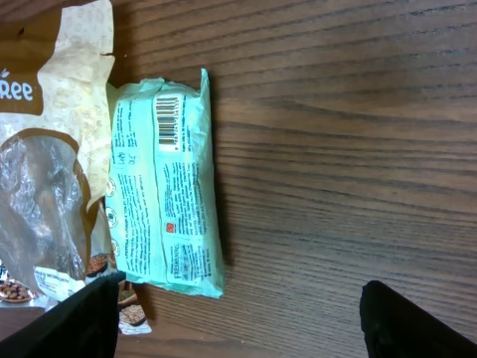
(1) Ignoring left and right, is the brown snack pouch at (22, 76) up or down from the teal packet in the picture?
Solution: Up.
(2) Horizontal direction for moving the teal packet to the brown snack pouch? (left/right)
Solution: Left.
